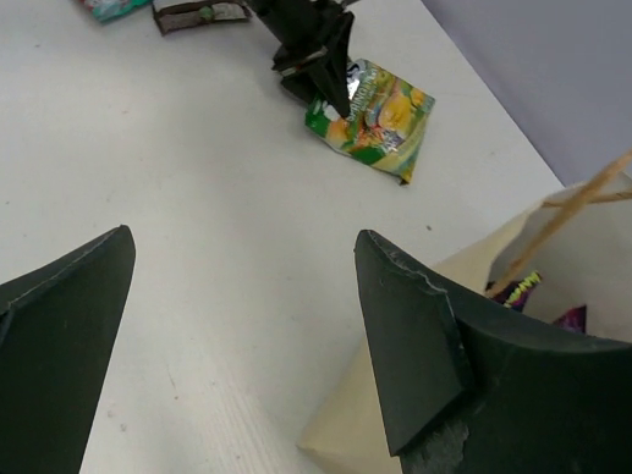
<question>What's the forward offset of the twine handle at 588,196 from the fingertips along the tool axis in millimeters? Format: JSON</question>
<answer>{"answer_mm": 81}</answer>
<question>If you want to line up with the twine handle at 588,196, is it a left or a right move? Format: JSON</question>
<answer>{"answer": "right"}</answer>
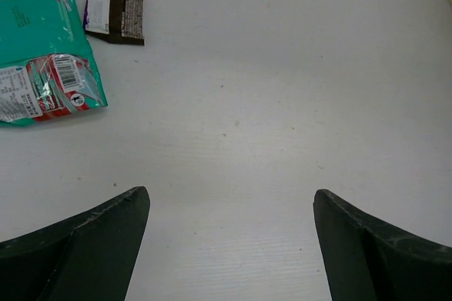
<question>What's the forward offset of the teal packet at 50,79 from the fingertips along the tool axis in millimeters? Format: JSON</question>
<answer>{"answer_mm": 152}</answer>
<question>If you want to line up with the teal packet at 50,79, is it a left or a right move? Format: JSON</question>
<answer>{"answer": "left"}</answer>
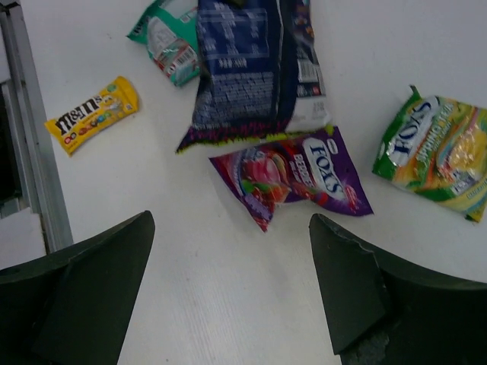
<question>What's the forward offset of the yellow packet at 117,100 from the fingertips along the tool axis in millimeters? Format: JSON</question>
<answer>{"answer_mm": 295}</answer>
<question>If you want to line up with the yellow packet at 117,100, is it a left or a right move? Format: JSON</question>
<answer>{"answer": "left"}</answer>
